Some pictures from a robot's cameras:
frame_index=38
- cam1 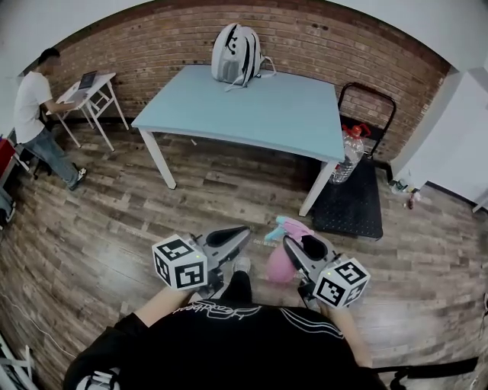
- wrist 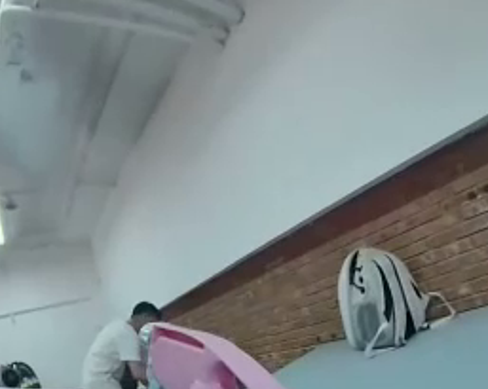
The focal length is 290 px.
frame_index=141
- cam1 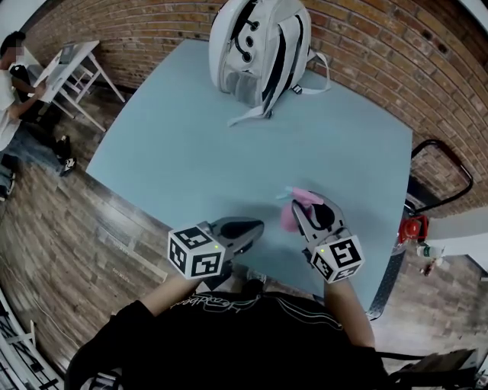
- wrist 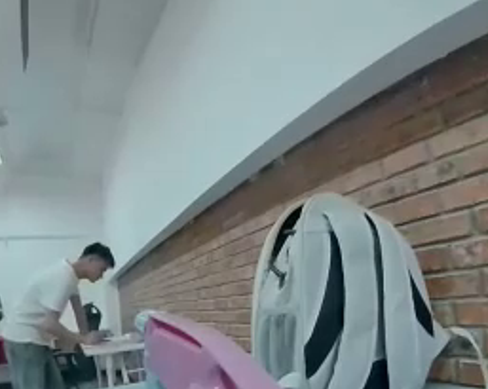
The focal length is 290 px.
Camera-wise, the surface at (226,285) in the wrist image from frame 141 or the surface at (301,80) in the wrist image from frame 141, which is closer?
surface at (301,80) in the wrist image from frame 141
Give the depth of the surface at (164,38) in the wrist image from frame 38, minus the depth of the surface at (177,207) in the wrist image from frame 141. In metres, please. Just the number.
0.71
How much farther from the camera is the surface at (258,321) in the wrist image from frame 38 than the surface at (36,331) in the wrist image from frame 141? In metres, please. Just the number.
0.54
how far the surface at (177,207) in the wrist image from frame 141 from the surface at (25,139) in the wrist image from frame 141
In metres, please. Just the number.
2.88
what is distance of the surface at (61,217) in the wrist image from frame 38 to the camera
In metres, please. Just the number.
3.46
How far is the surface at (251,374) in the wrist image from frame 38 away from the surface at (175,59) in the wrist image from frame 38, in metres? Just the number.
2.59
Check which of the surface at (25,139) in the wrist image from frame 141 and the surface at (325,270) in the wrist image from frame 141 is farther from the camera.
surface at (25,139) in the wrist image from frame 141
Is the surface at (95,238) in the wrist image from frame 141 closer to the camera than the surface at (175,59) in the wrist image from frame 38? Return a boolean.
False
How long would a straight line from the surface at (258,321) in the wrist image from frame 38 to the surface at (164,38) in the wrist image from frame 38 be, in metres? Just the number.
2.19
